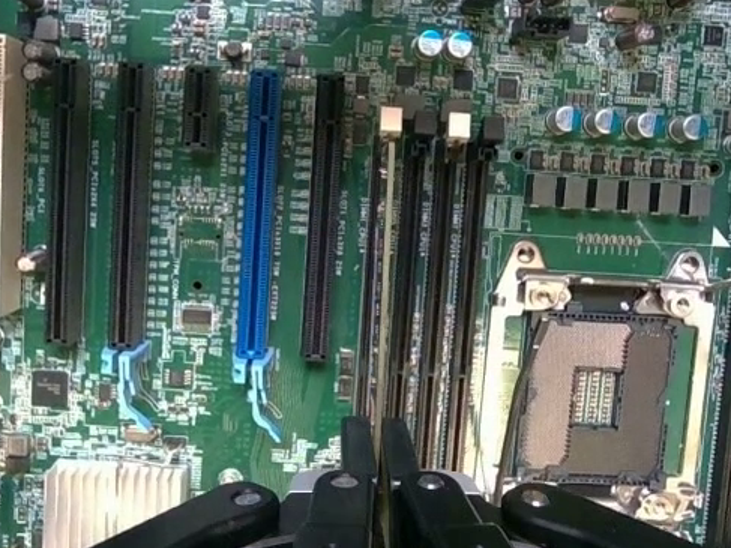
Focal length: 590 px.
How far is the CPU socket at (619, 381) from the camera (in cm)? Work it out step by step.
Physical size ≈ 8.1 cm
Edges: (474, 365), (705, 392)
Apparent size = √((705 − 474)² + (392 − 365)²) = 233 px
Depth = focal length × physical size ÷ apparent size = 590 × 8.1 ÷ 233 = 20.5 cm
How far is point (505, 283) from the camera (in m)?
0.196
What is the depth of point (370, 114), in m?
0.192
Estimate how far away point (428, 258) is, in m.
0.195
